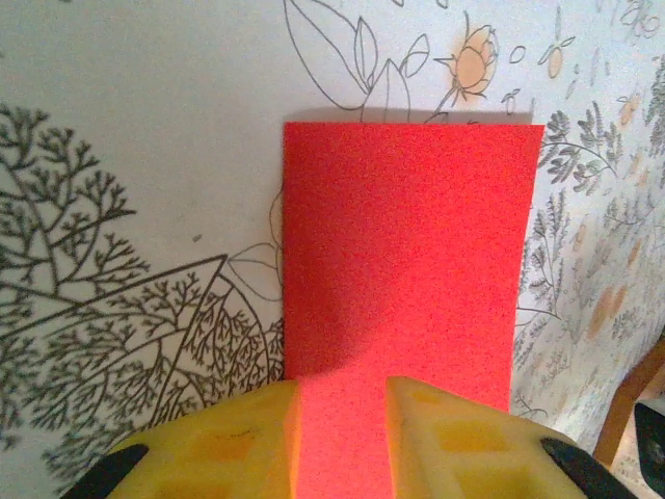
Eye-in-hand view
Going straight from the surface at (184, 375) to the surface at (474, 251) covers 83 millimetres.
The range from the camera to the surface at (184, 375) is 75 millimetres.
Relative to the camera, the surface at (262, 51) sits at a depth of 67 millimetres.
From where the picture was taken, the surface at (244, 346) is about 82 millimetres away.
